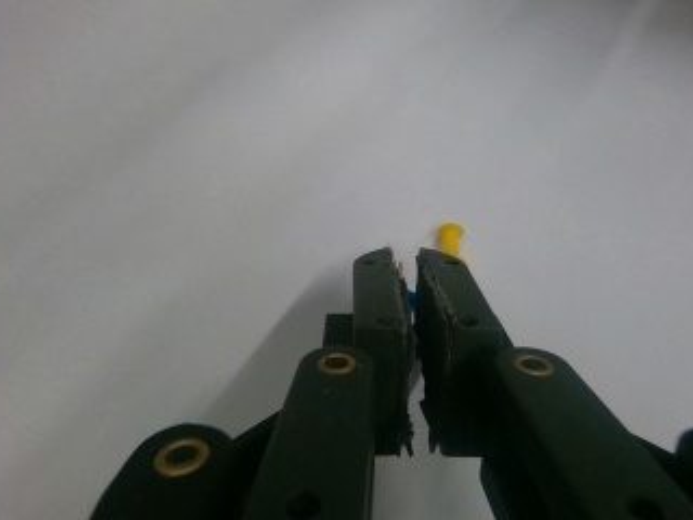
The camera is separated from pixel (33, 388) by 10 cm.
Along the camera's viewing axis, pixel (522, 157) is 15 cm out.
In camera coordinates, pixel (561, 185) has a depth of 15 cm.
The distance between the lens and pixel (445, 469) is 10 cm.
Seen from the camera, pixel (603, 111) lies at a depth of 17 cm.
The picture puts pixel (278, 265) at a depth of 12 cm.
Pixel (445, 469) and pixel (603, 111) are 14 cm apart.
